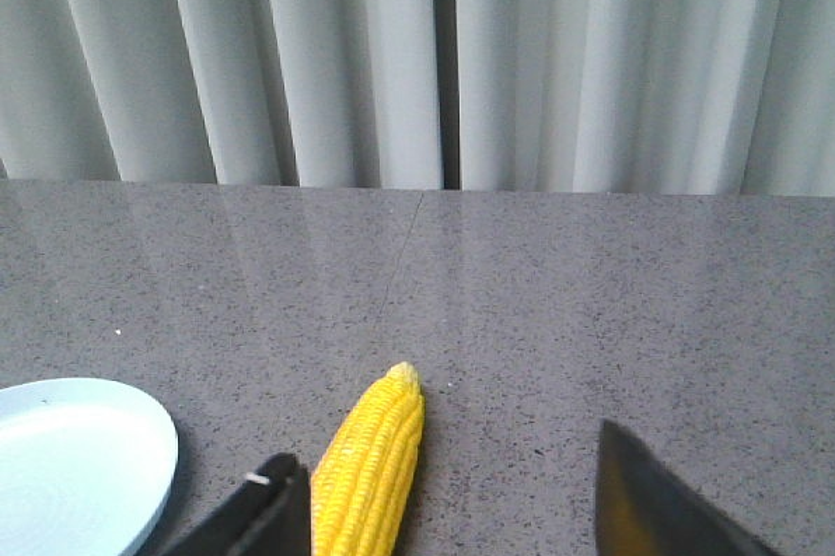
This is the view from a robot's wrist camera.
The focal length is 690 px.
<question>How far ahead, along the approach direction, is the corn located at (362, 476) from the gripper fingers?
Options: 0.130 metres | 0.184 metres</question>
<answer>0.184 metres</answer>
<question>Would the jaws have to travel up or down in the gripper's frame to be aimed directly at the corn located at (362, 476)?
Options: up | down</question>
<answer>down</answer>
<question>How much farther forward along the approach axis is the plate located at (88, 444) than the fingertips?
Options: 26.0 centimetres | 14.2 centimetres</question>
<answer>26.0 centimetres</answer>
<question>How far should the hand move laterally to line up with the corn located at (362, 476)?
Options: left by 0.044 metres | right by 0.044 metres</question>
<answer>left by 0.044 metres</answer>
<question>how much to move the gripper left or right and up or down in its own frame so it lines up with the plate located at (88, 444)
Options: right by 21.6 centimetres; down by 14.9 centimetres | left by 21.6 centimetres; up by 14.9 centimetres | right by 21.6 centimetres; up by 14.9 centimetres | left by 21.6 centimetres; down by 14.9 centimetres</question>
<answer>left by 21.6 centimetres; down by 14.9 centimetres</answer>
